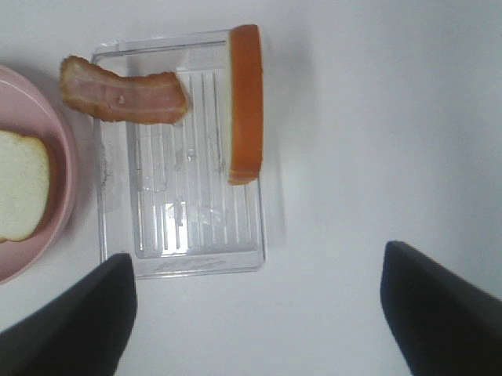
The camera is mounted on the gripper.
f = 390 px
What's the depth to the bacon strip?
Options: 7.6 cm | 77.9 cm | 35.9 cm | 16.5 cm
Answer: 35.9 cm
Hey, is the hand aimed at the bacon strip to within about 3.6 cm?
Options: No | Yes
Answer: No
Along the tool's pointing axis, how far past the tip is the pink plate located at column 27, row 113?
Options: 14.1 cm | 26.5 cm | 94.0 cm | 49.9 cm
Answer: 26.5 cm
